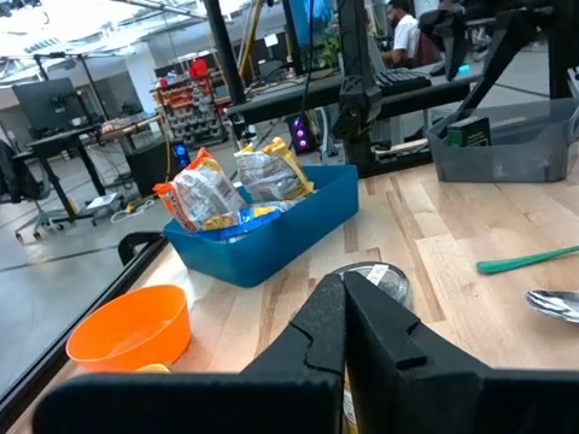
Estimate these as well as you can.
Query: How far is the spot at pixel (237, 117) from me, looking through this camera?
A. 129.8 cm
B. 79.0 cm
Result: A. 129.8 cm
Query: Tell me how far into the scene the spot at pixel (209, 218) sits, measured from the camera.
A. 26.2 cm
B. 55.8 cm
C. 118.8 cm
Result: B. 55.8 cm
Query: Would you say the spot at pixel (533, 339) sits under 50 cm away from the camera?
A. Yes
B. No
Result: A. Yes
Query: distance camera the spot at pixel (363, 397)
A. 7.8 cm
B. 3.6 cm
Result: A. 7.8 cm
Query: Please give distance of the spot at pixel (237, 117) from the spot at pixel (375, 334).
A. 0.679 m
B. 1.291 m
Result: B. 1.291 m
